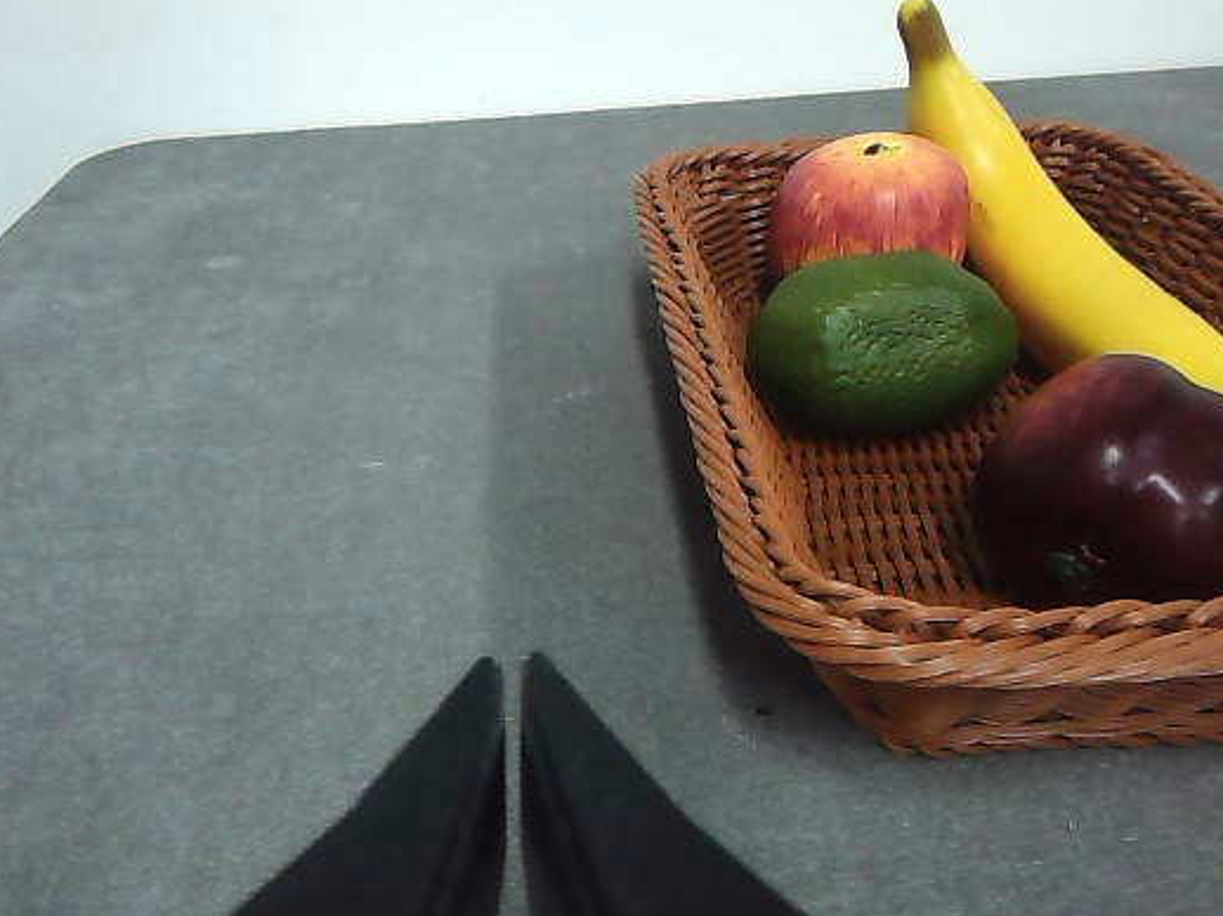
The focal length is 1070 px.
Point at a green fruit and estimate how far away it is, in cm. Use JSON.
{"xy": [886, 341], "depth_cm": 31.6}
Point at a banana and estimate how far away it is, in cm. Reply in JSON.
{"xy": [1080, 301], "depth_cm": 34.2}
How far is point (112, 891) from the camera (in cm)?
23.8
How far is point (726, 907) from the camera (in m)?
0.07
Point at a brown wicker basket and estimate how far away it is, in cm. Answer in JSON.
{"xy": [844, 534], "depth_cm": 30.8}
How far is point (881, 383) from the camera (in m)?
0.32
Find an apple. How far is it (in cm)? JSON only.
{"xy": [877, 192], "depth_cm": 36.3}
